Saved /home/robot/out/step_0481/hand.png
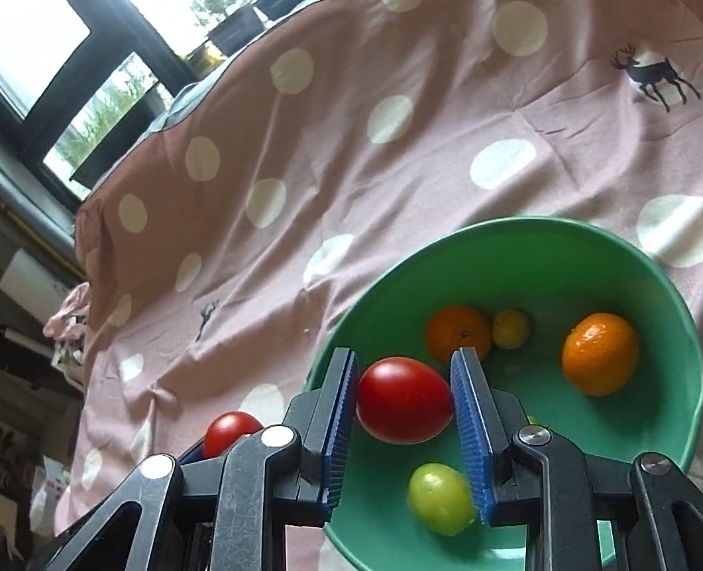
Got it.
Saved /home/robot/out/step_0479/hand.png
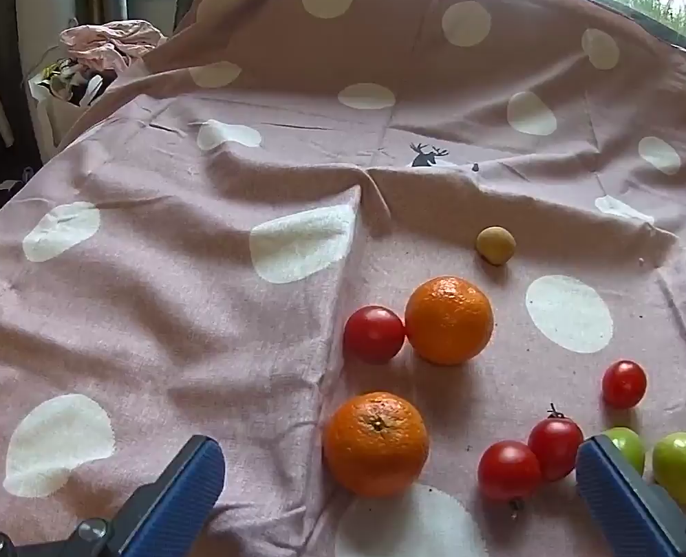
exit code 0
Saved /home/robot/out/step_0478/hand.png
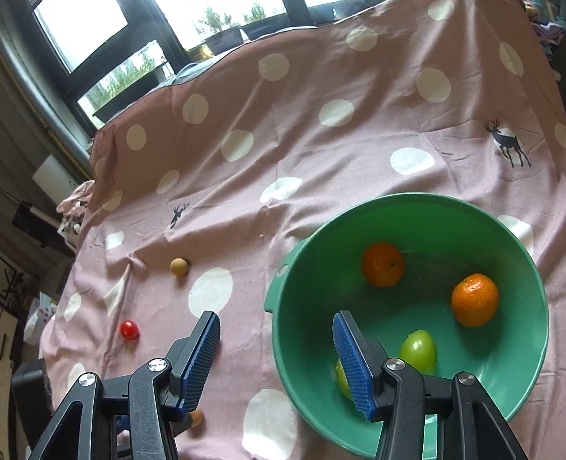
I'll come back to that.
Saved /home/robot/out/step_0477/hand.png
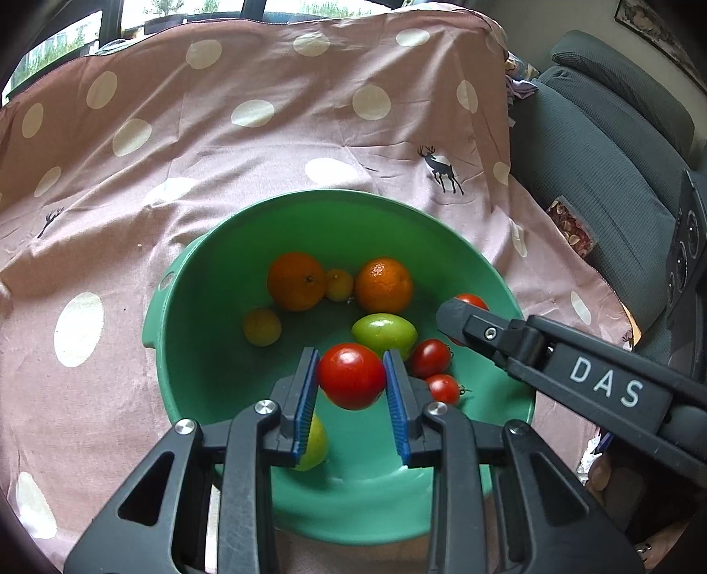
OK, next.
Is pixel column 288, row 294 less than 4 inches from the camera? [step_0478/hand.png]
No
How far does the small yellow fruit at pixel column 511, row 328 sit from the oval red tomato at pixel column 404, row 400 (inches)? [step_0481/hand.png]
About 6.0 inches
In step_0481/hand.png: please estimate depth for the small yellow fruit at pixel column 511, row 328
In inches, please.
About 9.5 inches
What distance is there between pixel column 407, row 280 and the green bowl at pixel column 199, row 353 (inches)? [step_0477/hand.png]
About 5.8 inches
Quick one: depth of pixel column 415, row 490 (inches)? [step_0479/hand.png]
About 6.5 inches
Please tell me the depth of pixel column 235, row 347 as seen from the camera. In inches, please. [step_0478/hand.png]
About 9.4 inches
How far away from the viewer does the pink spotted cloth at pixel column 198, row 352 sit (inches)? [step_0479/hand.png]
About 8.1 inches
